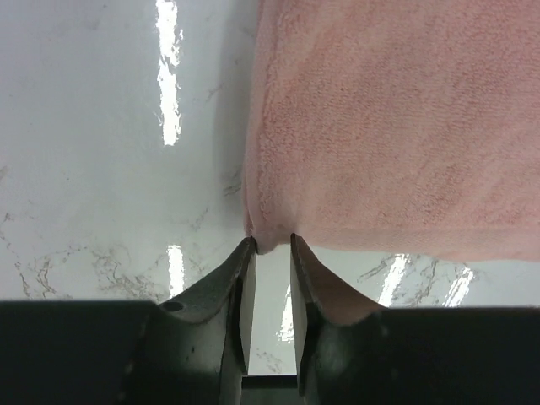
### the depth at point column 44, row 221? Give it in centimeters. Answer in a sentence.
Point column 44, row 221 appears at a camera distance of 14.9 centimeters.

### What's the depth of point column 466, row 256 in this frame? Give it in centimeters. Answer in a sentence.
Point column 466, row 256 lies at roughly 18.1 centimeters from the camera.

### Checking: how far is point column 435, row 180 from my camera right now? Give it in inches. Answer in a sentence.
The distance from the camera to point column 435, row 180 is 6.0 inches.

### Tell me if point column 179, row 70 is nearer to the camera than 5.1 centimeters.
no

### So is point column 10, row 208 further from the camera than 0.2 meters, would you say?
no

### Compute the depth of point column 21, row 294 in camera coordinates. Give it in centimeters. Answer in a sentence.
In camera coordinates, point column 21, row 294 has a depth of 17.0 centimeters.

